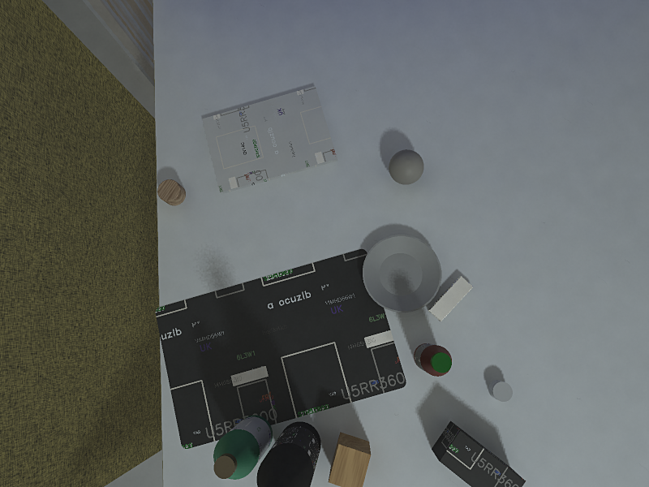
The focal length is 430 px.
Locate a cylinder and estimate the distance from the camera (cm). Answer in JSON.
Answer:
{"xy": [171, 192], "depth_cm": 85.7}

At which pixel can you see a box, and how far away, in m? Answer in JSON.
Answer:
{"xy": [473, 460], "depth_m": 0.695}

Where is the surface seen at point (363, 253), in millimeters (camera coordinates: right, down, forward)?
(75, 20, 842)

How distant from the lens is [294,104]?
0.902 m

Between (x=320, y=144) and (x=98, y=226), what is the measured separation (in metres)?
0.701

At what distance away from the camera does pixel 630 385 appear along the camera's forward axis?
0.767 meters

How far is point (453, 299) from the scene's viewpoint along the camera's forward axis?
0.800 m

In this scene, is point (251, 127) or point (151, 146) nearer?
point (251, 127)

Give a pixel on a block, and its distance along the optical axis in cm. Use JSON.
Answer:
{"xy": [350, 461], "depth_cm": 69.7}

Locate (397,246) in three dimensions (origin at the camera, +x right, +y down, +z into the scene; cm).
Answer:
(14.0, 0.5, 82.9)

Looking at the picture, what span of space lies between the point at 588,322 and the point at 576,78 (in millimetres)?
488

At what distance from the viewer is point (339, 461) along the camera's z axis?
698 mm

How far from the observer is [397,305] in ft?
2.636

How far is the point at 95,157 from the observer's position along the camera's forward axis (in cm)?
120.9

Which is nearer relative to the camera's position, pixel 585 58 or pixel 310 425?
pixel 310 425

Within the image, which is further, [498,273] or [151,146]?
[151,146]

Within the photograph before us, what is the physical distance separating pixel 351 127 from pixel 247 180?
0.787 ft

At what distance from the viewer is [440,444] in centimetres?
74.1

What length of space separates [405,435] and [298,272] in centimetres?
35.2

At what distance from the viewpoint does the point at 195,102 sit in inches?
36.56
